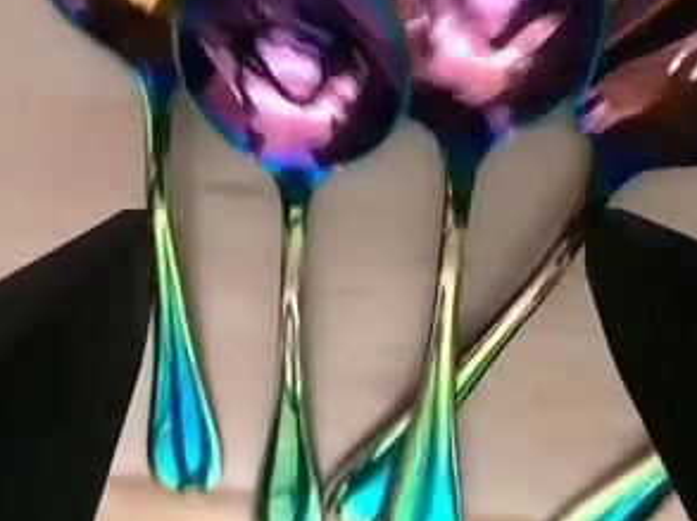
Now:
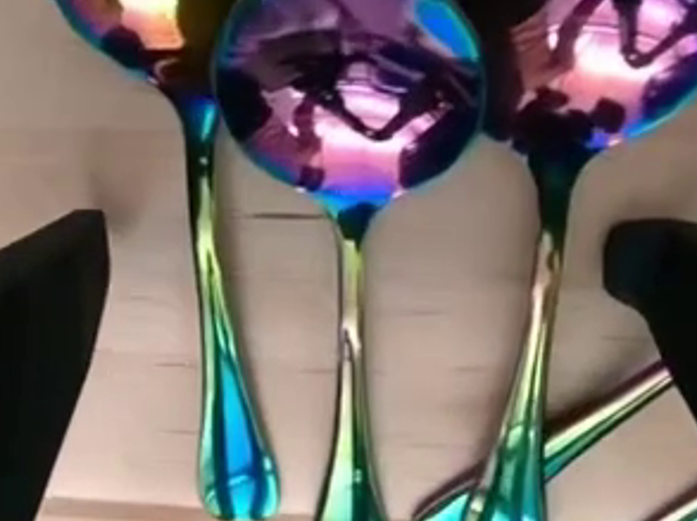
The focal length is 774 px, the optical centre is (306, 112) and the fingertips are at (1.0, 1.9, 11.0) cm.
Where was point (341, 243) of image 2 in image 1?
[284, 215]
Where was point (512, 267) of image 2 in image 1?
[421, 247]
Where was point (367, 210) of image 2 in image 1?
[307, 184]
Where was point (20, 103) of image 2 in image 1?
[2, 66]
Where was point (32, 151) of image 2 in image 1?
[10, 111]
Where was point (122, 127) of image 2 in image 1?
[89, 91]
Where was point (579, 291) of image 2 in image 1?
[472, 266]
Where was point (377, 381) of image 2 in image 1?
[313, 355]
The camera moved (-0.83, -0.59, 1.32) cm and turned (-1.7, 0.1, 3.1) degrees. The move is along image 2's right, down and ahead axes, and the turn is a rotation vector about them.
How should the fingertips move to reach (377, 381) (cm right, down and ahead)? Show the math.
In image 1: (313, 355)
Lens distortion: small
Without the rotation = (313, 355) rotated by (1.7, -0.1, -3.1) degrees = (324, 329)
Disparity in x = 324 − 377 = -53 px
Pixels from centre = 324 − 306 = 18 px
Depth = (focal length × move right − pixels from centre × move ahead) / disparity = (774 × (-0.83) − 18 × 1.32) / (-53) = (-642.42 − 23.76) / (-53) = -666.18 / (-53) = 12.6 cm
Right of the camera = (x − centre x) × depth / focal length = (377 − 306) × 12.6 / 774 = 1.2 cm
Down from the camera = (y − centre y) × depth / focal length = (381 − 112) × 12.6 / 774 = 4.4 cm
From the fingertips = (right, down, depth) − fingertips = (1.2, 4.4, 12.6) − (1.0, 1.9, 11.0) = (0.2, 2.5, 1.6) cm
Is that point where the fingertips would close? no
